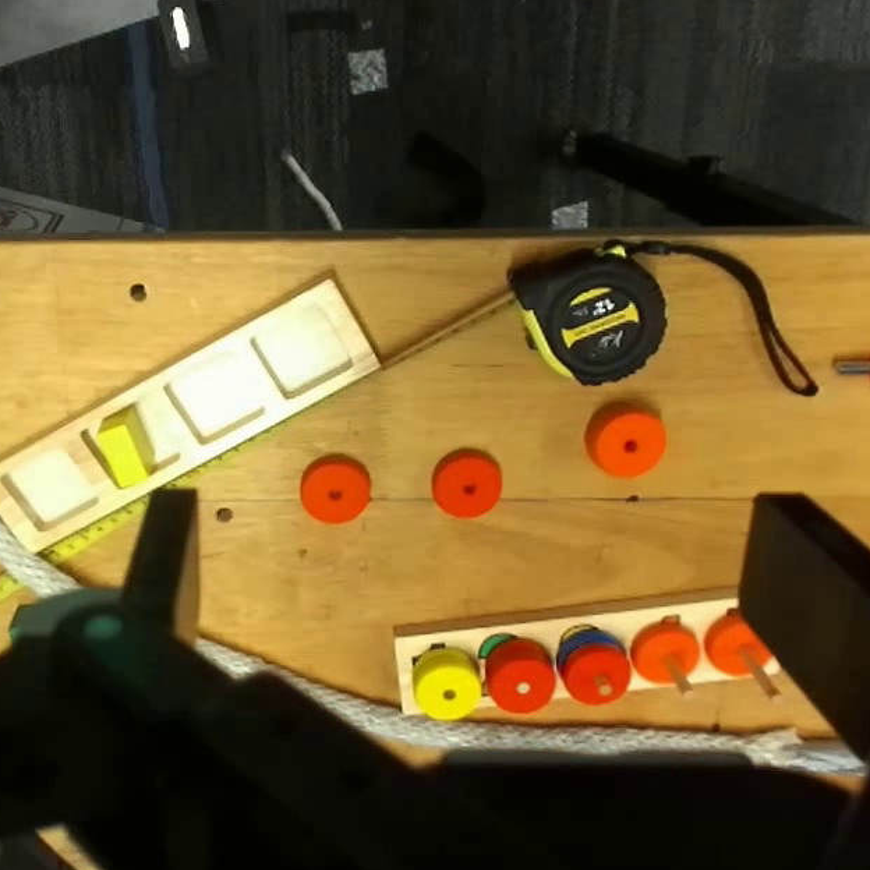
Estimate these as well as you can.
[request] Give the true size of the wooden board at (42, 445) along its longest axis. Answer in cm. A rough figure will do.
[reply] 22
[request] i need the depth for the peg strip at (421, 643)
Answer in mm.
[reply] 575
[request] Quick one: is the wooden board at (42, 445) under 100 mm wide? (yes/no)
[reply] yes
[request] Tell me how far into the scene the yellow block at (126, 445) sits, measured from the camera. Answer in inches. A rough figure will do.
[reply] 21
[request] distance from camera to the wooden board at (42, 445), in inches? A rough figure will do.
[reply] 21
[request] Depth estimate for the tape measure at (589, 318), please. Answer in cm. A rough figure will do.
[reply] 47
